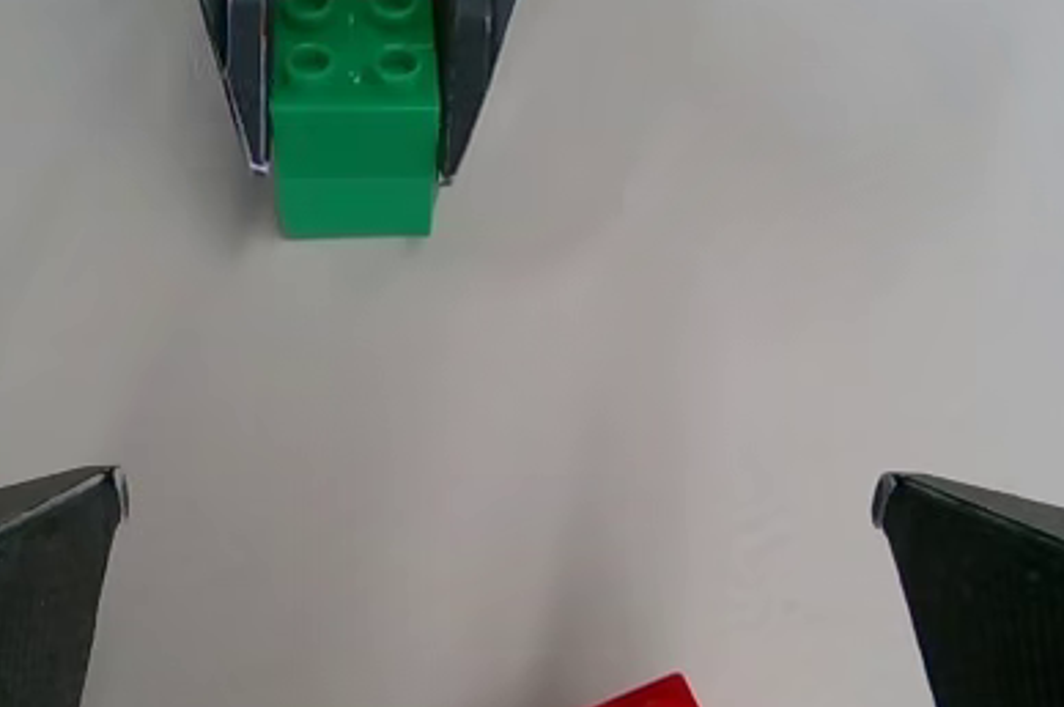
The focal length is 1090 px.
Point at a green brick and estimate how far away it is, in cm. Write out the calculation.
Position in the image: (355, 58)
Edge pixels: (270, 110), (437, 110)
Size in pixels = 437 − 270 = 167 px
Physical size ≈ 2.8 cm
Distance = focal length × physical size / size in pixels = 1090 × 2.8 / 167 = 18.3 cm
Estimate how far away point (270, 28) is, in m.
0.191
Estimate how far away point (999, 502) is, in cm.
8.8
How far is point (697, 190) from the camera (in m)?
0.223
